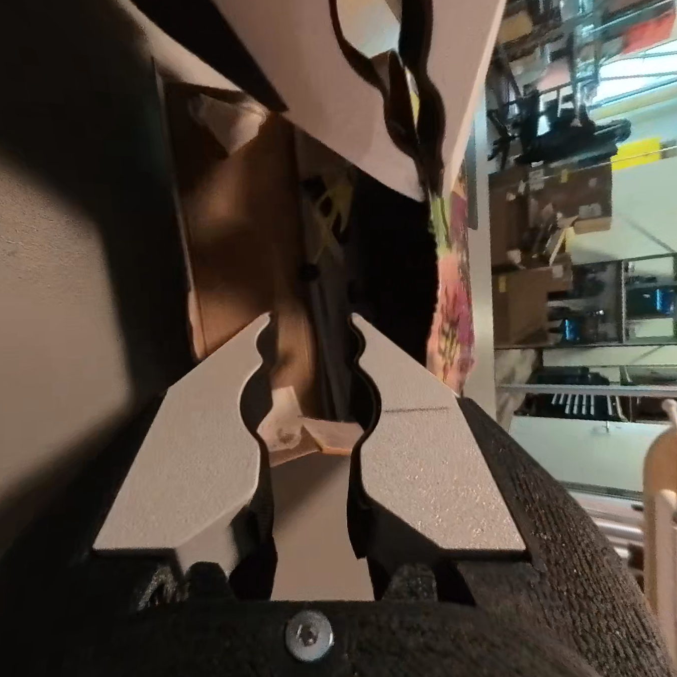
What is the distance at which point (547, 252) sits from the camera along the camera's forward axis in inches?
103.75

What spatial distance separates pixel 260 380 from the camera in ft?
0.335

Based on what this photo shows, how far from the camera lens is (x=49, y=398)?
0.099m

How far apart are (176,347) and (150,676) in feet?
0.333

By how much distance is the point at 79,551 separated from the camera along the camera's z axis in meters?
0.060

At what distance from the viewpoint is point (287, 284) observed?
15.8 cm

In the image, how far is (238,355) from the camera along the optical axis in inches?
4.28

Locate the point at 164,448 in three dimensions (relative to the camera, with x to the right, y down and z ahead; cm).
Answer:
(-3.6, 2.2, 7.9)

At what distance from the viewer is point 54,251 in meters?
0.101

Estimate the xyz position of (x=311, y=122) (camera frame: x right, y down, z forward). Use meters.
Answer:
(-0.008, -0.058, 0.111)

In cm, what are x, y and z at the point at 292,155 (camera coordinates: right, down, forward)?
(-2.0, -7.2, 16.1)

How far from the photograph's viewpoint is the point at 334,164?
0.525 feet

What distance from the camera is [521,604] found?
0.188ft
